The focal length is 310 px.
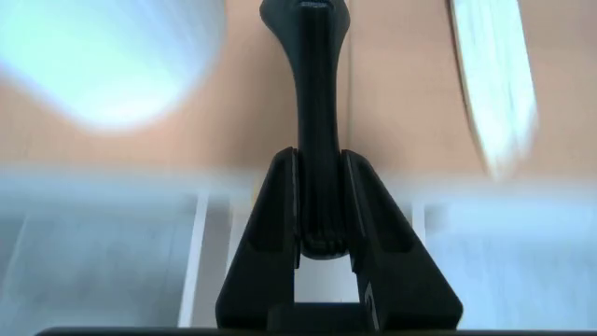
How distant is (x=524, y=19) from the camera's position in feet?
0.681

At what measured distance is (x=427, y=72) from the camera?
20.2 cm

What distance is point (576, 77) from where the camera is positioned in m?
0.197

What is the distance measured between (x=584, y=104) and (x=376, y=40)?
0.139 m

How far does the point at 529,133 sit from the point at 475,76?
1.95 inches

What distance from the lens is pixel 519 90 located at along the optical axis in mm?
196

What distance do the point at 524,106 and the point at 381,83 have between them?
0.303ft

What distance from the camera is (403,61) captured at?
0.203 meters

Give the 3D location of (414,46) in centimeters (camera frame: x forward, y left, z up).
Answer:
(20.5, -8.0, 8.2)

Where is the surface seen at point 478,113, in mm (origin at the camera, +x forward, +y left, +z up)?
(194, -117, 35)

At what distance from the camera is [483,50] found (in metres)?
0.202

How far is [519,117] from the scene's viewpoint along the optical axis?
0.638ft

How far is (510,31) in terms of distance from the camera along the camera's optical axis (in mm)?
203

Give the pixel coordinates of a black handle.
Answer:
[314,120]

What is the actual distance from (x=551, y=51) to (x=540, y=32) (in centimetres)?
1.6
